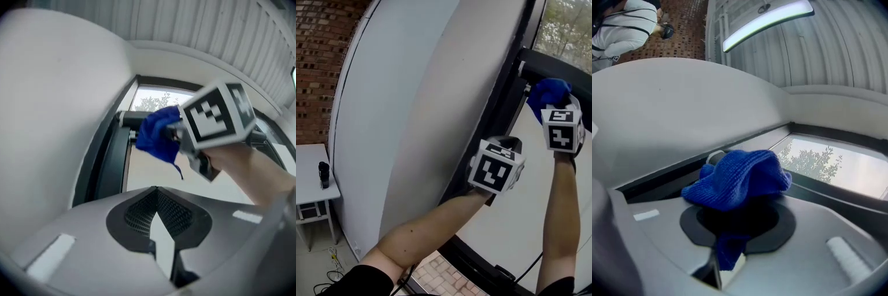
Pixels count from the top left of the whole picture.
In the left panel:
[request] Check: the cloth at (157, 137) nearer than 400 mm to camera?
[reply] Yes.
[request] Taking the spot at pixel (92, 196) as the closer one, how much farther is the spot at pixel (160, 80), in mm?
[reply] 680
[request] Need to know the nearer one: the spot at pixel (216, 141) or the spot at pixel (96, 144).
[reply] spot at pixel (216, 141)
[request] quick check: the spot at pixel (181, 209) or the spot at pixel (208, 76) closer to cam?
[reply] spot at pixel (181, 209)
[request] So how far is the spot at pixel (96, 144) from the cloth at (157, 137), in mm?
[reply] 146
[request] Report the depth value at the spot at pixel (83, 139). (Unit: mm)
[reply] 175
